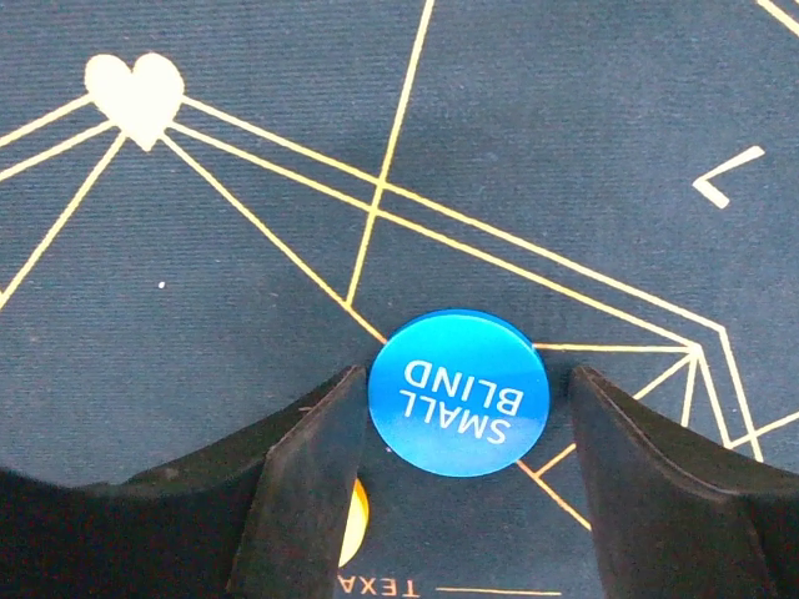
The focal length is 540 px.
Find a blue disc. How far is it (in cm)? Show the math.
Pixel: (460, 387)
Edges: (458, 310), (458, 476)
Span in the image = 476 - 310 = 166 px
Actual span ≈ 4.7 cm
Distance = focal length * actual span / span in the image = 540 * 4.7 / 166 = 15.3 cm
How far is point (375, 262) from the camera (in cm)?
14.2
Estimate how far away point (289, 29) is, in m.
0.124
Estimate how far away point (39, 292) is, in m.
0.150
